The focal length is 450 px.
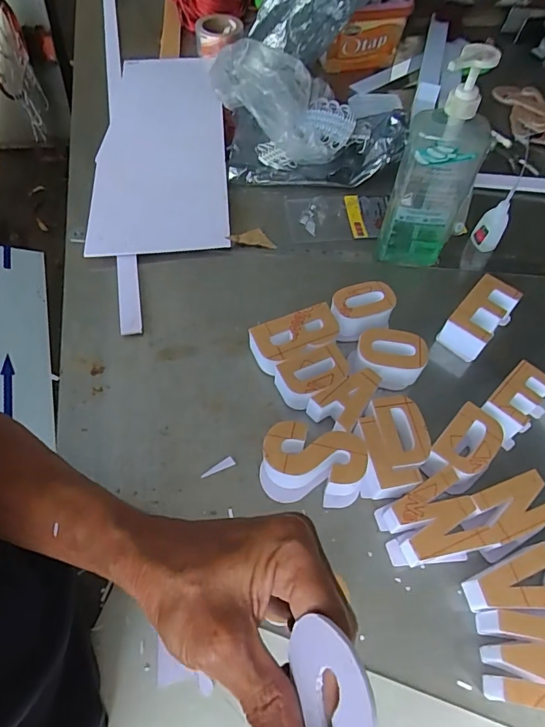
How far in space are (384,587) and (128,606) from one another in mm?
256

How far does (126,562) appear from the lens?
224mm

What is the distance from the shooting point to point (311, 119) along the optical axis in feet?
2.654

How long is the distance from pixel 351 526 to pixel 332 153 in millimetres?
641

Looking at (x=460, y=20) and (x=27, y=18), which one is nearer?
(x=460, y=20)

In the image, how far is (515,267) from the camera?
70.8 cm

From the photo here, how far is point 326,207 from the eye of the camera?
2.468 ft

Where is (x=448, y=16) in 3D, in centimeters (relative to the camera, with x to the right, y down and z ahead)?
(41.7, -82.3, 107.9)

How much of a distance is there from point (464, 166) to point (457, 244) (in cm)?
21.5

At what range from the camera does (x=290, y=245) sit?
0.720 metres

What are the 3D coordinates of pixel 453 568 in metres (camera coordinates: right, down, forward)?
(0.194, 0.219, 0.486)

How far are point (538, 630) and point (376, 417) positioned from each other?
0.797 feet

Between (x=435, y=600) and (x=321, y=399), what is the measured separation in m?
0.240

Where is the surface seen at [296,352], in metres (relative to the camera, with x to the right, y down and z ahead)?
(0.030, -0.014, 0.558)

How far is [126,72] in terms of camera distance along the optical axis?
0.951 meters

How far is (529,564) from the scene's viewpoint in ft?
1.441

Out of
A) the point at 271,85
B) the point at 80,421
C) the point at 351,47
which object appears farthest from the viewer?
the point at 351,47

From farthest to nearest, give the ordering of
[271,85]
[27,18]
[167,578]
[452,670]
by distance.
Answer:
[27,18], [271,85], [452,670], [167,578]

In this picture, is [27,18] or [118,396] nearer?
[118,396]

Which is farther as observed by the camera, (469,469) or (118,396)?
(118,396)

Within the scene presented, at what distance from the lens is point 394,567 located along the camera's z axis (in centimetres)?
47.7

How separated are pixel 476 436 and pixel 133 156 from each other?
75.9 centimetres

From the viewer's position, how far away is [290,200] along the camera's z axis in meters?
0.769
